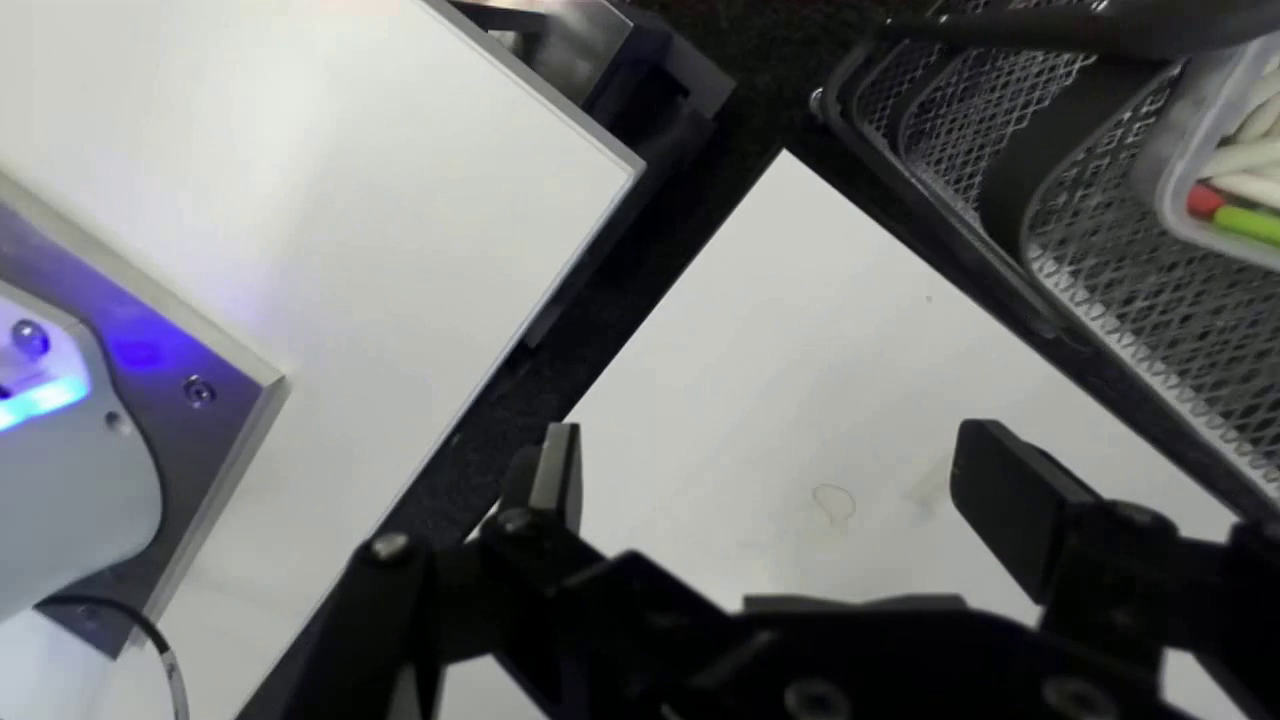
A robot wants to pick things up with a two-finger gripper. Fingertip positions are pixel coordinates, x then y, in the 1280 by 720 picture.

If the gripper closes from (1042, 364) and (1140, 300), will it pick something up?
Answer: Yes

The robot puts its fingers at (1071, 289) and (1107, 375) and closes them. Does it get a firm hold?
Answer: No

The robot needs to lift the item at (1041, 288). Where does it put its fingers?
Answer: [[1026, 349], [1119, 278]]

